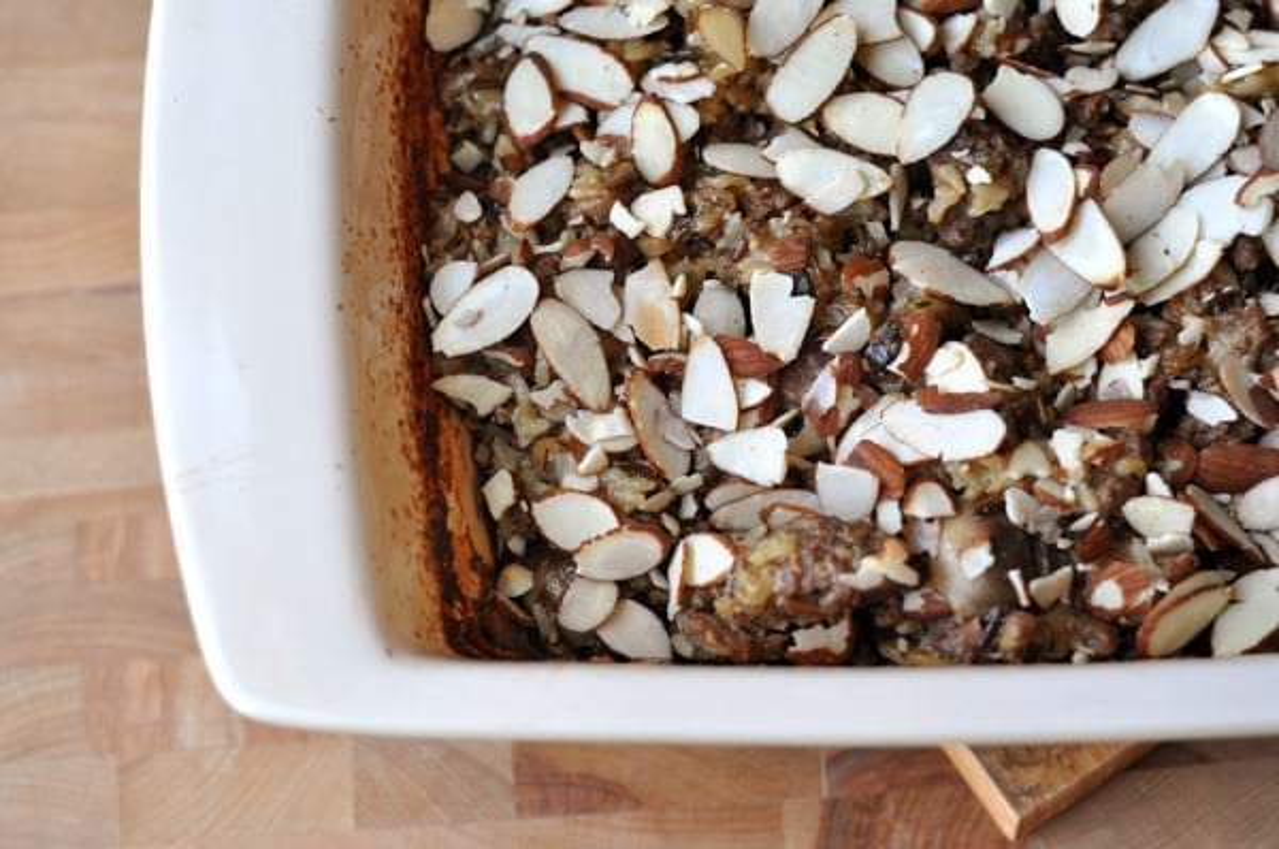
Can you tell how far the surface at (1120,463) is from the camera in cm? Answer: The surface at (1120,463) sits 41.2 cm from the camera.
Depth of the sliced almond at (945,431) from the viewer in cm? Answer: The depth of the sliced almond at (945,431) is 41.1 cm.
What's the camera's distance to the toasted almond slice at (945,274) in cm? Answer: The toasted almond slice at (945,274) is at a depth of 42.2 cm.
